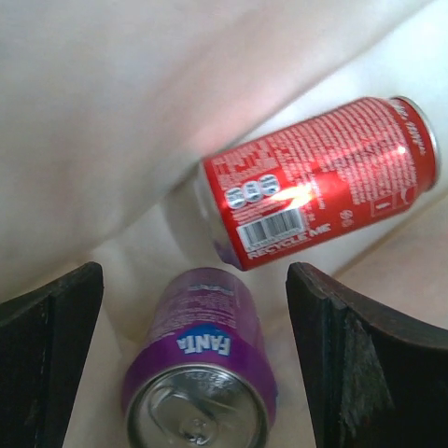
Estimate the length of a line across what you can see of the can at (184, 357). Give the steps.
Real size ~ 5.2 cm
Edge pixels: (136, 357), (266, 357)
Apparent size = 266 - 136 = 130 px
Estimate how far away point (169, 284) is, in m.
0.223
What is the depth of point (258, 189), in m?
0.174
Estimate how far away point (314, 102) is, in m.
0.225
